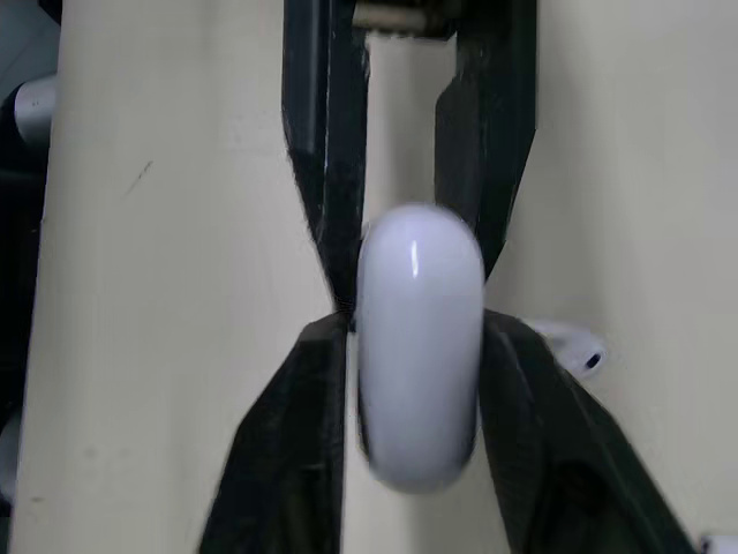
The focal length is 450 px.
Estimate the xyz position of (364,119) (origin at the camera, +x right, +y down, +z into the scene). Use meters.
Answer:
(-0.001, -0.030, 0.083)

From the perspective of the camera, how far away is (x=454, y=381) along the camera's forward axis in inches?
2.82

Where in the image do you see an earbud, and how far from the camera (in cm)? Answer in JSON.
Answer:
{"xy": [573, 347], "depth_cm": 15.0}

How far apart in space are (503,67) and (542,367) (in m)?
0.058

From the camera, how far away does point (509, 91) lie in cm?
8.6

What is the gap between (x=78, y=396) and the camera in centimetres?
16.0

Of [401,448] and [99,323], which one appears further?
[99,323]

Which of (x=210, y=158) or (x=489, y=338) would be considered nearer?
(x=489, y=338)

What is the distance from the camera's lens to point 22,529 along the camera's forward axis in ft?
0.506

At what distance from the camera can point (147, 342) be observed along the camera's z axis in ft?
0.531

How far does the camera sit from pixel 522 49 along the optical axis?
0.086 meters

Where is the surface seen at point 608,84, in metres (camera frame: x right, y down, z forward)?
(0.090, -0.074, 0.169)

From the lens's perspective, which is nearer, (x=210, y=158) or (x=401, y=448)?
(x=401, y=448)

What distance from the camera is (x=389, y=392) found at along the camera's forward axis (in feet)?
0.236

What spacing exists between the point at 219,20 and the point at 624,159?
0.555ft

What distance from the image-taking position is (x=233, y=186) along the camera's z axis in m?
0.170

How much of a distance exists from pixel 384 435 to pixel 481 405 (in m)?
0.021

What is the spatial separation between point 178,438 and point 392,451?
0.111m
